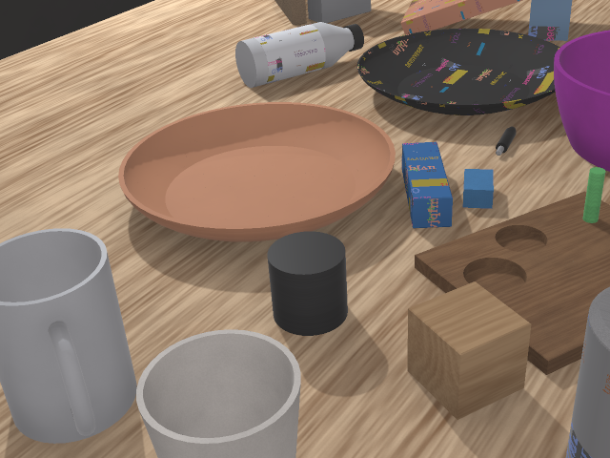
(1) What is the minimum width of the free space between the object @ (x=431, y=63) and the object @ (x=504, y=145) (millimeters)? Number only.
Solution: 19
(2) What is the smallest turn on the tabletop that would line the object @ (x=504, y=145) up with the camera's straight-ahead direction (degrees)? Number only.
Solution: 28
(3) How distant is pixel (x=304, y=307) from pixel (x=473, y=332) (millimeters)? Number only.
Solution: 118
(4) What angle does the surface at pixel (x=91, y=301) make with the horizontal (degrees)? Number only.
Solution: 90
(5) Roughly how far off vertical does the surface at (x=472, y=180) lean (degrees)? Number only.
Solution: 90
